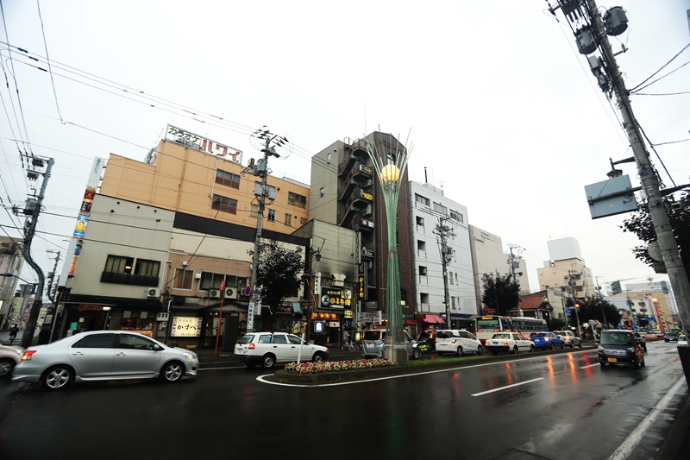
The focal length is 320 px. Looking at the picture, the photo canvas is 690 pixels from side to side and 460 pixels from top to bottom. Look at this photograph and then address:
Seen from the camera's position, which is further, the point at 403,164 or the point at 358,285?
the point at 358,285

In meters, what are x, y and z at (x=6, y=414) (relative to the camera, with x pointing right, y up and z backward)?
(-6.46, -3.52, -6.16)

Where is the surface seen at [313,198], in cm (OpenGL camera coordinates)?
(-446, 453, -4575)

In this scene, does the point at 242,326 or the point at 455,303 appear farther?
the point at 455,303

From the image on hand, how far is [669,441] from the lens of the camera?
16.5 ft

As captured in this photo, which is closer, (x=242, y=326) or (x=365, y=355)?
(x=365, y=355)

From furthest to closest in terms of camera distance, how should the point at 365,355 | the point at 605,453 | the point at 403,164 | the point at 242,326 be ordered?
the point at 242,326 > the point at 365,355 > the point at 403,164 > the point at 605,453

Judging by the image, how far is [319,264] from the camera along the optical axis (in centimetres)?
3322

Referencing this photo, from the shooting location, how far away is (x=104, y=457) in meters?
4.27

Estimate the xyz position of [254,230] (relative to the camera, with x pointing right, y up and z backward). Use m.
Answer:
(-8.53, 0.00, -30.25)

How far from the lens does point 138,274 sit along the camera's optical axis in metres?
24.4

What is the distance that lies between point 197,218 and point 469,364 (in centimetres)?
2338

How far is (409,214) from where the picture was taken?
1736 inches

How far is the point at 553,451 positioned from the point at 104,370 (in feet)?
36.7

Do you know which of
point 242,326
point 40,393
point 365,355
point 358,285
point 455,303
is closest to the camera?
point 40,393

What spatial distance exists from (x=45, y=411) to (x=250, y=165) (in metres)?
19.6

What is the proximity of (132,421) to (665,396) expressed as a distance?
42.4 feet

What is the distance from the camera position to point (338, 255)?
35.4 meters

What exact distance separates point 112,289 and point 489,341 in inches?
1133

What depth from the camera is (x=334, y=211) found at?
137 ft

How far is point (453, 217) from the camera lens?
2032 inches

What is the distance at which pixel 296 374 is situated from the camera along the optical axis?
10.6 meters

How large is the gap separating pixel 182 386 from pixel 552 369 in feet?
50.0
